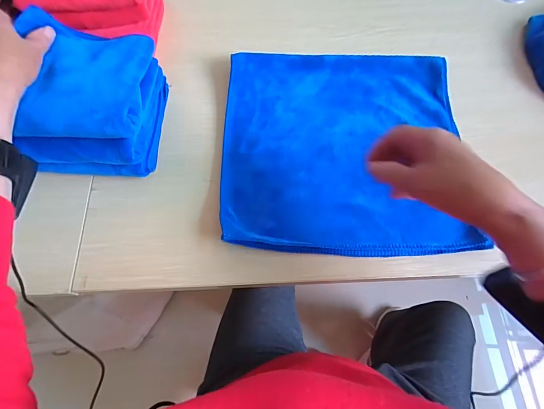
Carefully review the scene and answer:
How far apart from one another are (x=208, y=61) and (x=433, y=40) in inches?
15.08

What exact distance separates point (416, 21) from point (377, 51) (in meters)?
0.133

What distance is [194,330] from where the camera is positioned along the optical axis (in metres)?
1.095

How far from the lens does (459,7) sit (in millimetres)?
585

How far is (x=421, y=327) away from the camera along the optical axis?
0.604 metres

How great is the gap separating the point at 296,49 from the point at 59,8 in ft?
1.116

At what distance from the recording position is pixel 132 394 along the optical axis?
1.034 metres

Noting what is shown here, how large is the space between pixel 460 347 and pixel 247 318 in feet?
1.277

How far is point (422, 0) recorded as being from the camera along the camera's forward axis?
595mm

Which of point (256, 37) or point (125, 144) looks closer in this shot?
point (125, 144)

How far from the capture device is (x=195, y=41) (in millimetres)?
538

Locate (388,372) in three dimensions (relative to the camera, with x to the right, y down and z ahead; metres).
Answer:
(0.190, 0.272, 0.520)

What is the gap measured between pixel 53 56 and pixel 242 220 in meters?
0.293

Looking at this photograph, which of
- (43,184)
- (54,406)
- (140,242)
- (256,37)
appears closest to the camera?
(140,242)

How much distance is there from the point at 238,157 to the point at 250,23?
283 mm

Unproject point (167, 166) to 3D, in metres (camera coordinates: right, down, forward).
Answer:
(-0.153, -0.056, 0.470)

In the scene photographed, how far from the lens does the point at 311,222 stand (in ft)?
1.323

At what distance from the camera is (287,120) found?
46.4 centimetres

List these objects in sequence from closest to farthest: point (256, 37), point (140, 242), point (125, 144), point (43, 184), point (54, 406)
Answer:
1. point (125, 144)
2. point (140, 242)
3. point (43, 184)
4. point (256, 37)
5. point (54, 406)

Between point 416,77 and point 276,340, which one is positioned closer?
point 416,77

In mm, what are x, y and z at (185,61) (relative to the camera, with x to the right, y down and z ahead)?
(-141, -231, 518)

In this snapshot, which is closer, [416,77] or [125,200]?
[125,200]

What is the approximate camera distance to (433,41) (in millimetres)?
545
